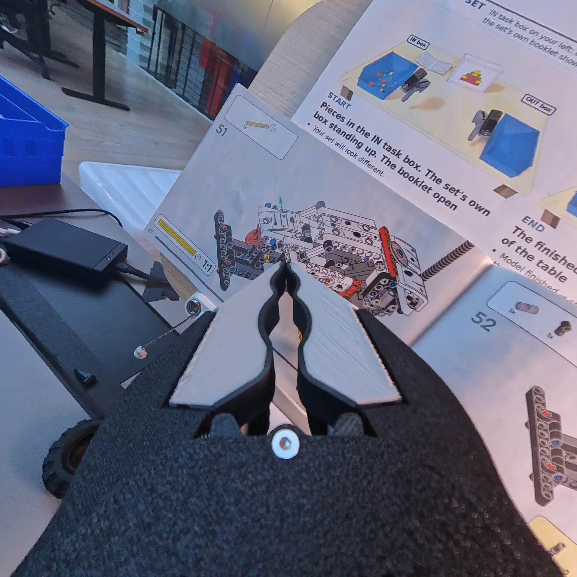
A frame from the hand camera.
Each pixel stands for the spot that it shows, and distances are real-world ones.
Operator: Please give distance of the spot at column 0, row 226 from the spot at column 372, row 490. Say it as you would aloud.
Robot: Forty-nine centimetres.
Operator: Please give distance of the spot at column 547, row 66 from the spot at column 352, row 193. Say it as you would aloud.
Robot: Eleven centimetres.
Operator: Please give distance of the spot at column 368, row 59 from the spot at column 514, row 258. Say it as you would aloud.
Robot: Fourteen centimetres.
